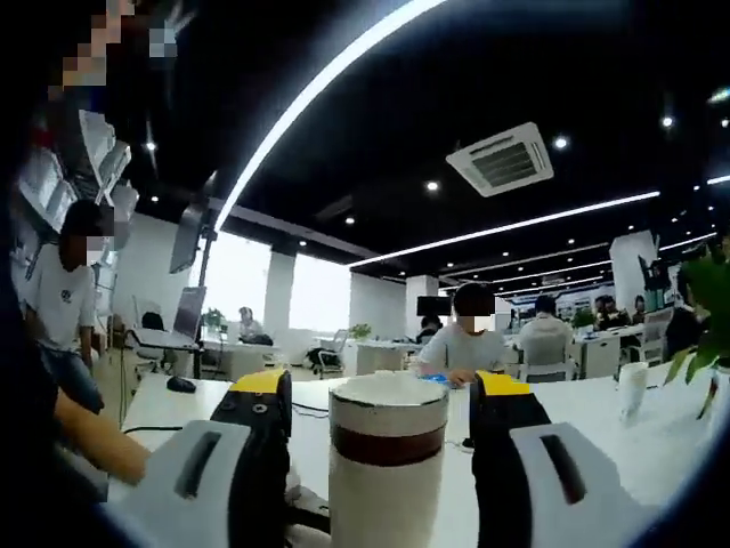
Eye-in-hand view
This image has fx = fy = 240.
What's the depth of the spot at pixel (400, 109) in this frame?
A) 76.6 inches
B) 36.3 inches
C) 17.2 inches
A
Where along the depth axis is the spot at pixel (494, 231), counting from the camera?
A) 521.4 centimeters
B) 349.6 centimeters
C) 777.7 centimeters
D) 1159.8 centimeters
B
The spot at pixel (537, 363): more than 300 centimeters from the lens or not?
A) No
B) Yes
A
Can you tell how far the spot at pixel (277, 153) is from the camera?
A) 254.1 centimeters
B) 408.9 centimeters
A
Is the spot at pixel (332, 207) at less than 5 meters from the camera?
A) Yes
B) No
A
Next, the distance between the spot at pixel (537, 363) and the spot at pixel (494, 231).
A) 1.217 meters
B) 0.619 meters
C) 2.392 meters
C
